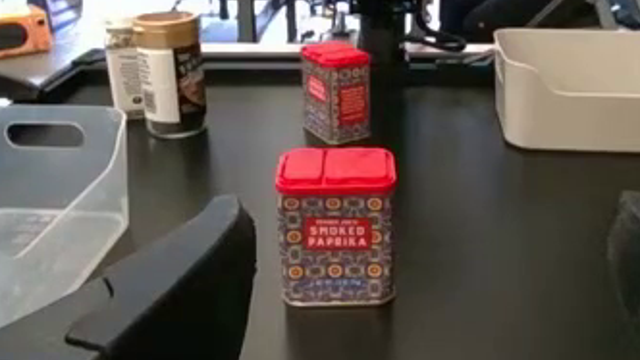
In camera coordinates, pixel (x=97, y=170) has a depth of 47 cm.
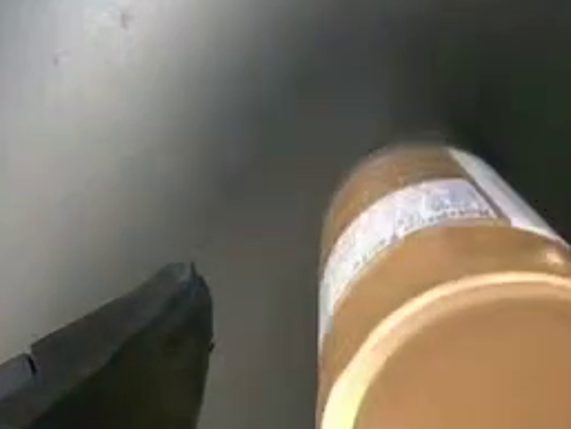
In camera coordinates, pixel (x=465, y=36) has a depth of 20 cm.
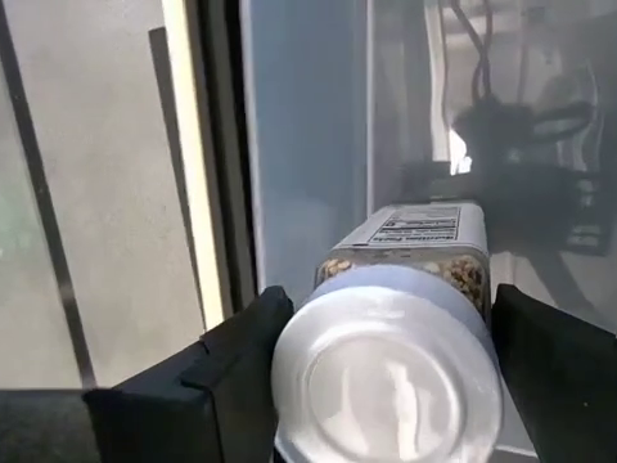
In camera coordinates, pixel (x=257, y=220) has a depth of 20 cm.
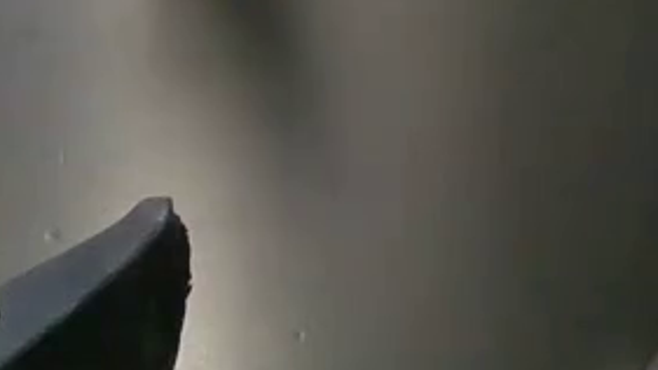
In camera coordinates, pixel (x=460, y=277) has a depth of 28 cm.
